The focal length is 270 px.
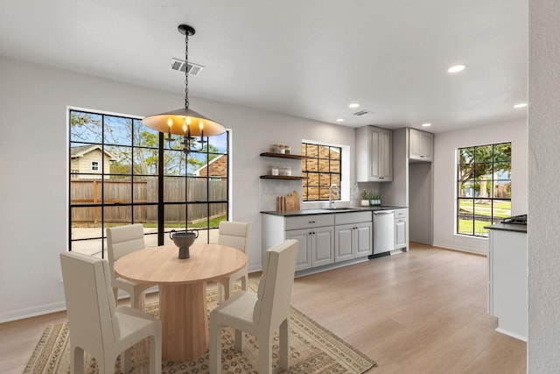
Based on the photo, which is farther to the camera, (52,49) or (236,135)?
(236,135)

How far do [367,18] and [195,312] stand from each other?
2525 millimetres

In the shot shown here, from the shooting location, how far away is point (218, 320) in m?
1.74

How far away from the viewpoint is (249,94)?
3523 mm

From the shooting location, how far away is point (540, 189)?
0.60 meters

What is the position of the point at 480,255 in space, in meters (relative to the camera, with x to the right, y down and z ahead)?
(3.75, 1.27, 5.06)

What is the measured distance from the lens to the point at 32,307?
271 centimetres

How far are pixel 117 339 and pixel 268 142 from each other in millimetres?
3261

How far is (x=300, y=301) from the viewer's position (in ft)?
10.0

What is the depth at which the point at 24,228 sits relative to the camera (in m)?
2.68

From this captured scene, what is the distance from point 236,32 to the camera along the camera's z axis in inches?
85.3

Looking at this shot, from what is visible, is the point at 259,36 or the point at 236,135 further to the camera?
the point at 236,135

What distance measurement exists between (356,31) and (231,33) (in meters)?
1.00

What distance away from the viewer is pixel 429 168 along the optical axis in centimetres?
596

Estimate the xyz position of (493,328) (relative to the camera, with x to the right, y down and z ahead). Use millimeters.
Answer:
(1935, 1282, 2453)

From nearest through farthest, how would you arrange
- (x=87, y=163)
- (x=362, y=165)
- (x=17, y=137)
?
1. (x=17, y=137)
2. (x=87, y=163)
3. (x=362, y=165)

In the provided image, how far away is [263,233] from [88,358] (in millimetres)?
2490

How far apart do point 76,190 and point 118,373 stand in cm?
210

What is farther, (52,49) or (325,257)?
(325,257)

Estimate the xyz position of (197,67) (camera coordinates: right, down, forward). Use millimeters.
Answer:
(-843, -1213, 2766)

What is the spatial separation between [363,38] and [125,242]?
2812 millimetres

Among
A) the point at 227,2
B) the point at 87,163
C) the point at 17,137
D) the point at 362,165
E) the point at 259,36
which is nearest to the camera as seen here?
the point at 227,2

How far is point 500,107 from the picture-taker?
4.02 meters
